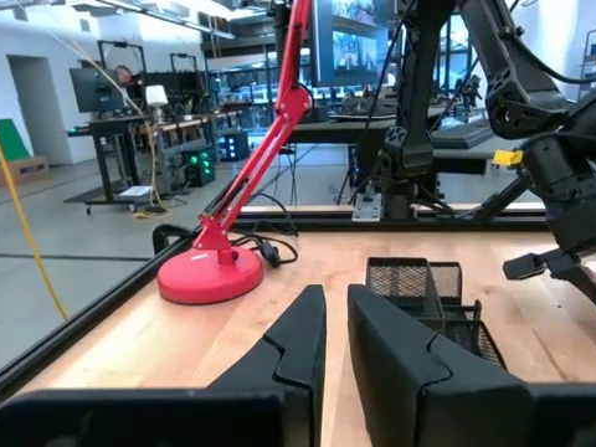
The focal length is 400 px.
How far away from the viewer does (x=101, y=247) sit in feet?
10.251

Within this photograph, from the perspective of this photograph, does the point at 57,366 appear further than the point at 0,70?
No

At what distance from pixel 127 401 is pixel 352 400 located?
332 mm

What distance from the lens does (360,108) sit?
1396 mm

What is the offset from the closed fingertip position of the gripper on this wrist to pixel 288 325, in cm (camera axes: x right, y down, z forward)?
(-1.1, 0.0, -3.0)

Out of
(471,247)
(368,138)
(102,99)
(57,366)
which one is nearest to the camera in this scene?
(57,366)

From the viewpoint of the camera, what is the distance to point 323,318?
8.6cm

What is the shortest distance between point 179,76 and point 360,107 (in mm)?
3862

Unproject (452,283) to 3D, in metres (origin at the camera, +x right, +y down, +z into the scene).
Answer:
(0.177, 0.069, 0.461)

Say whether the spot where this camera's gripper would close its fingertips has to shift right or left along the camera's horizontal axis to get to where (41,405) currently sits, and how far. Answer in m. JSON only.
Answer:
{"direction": "left", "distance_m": 0.032}

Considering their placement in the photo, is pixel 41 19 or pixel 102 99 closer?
pixel 102 99

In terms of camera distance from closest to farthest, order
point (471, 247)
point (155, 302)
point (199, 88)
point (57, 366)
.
point (57, 366) < point (155, 302) < point (471, 247) < point (199, 88)

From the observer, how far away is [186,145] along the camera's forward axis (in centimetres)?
447.4

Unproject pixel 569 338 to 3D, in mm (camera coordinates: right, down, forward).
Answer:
(265, 112, 391)

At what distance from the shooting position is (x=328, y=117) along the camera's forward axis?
4.366ft

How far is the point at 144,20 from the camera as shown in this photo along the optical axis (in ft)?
16.399

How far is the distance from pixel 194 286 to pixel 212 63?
5076mm

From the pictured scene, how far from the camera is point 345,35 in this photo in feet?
4.416

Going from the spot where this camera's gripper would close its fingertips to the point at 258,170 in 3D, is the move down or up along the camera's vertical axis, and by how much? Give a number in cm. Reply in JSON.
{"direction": "up", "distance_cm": 9.2}

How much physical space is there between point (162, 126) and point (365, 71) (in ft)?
10.229

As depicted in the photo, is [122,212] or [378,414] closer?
[378,414]

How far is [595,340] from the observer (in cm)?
38.3

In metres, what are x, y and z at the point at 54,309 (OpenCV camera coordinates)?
(-1.368, 0.484, 2.222)

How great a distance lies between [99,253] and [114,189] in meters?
1.500

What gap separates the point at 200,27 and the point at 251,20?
63.9cm

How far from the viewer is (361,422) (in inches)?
12.26

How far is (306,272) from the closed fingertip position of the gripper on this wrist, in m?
0.475
